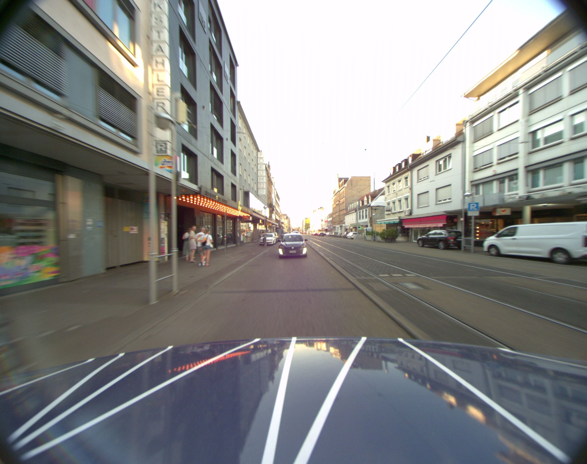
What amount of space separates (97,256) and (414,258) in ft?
46.4

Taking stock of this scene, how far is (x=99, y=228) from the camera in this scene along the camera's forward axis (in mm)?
6948

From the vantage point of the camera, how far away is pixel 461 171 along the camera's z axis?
2020cm

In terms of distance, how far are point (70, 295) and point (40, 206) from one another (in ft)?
7.97

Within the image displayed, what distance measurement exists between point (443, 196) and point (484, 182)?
457 centimetres

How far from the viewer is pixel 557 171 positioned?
13.3 meters

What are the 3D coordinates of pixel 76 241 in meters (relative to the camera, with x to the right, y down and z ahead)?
(-6.58, 0.21, 6.23)

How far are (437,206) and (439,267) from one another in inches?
730

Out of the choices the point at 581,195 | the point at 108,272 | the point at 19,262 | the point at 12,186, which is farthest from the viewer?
the point at 581,195

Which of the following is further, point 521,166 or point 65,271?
point 521,166

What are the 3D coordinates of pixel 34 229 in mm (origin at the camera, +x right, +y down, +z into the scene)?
(-7196, -141, 5707)

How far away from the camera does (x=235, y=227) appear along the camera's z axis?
23.1 metres

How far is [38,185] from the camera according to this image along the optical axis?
5.33m

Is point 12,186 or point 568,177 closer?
point 12,186

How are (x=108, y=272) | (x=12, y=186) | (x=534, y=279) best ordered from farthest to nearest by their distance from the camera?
(x=108, y=272)
(x=534, y=279)
(x=12, y=186)

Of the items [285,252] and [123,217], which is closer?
[123,217]

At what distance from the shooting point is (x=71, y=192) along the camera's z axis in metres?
6.05

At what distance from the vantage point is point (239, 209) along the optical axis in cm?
1761

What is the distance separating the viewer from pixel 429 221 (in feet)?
75.6

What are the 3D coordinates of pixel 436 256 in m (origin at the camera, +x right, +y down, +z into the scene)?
(9.11, 1.43, 13.26)

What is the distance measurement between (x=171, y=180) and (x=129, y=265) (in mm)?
6417

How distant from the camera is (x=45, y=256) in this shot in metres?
5.48

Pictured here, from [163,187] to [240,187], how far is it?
16.8 meters
